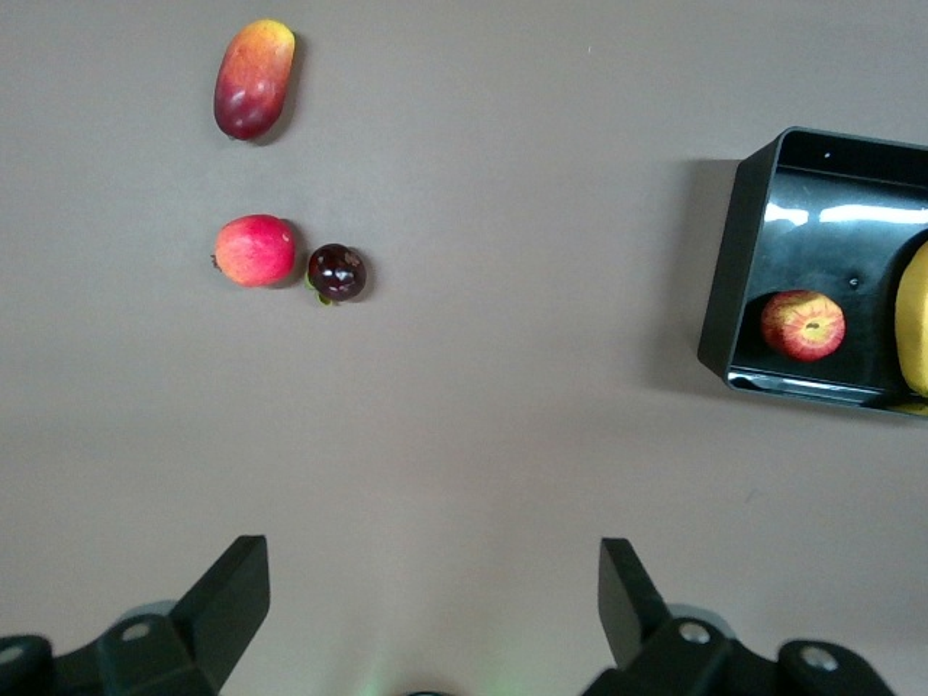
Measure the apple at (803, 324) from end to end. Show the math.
Actual span ≈ 7.2 cm
Edge pixels: (803, 290), (803, 361)
Span in pixels = 361 − 290 = 71 px
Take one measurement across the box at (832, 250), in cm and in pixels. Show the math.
Actual span ≈ 27.7 cm
Edge pixels: (810, 399), (849, 137)
Span in pixels = √((849 − 810)² + (399 − 137)²) = 265 px
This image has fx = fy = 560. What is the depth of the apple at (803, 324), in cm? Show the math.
Distance from the camera = focal length × actual span / span in pixels = 560 × 7.2 / 71 = 56.8 cm
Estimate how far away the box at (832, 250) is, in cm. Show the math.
Distance from the camera = focal length × actual span / span in pixels = 560 × 27.7 / 265 = 58.5 cm
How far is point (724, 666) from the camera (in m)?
0.097
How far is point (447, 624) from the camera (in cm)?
68.9
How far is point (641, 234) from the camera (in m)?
0.606
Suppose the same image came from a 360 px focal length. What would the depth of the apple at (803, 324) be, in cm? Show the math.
Distance from the camera = focal length × actual span / span in pixels = 360 × 7.2 / 71 = 36.5 cm
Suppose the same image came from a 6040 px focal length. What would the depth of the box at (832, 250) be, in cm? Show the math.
Distance from the camera = focal length × actual span / span in pixels = 6040 × 27.7 / 265 = 631.4 cm
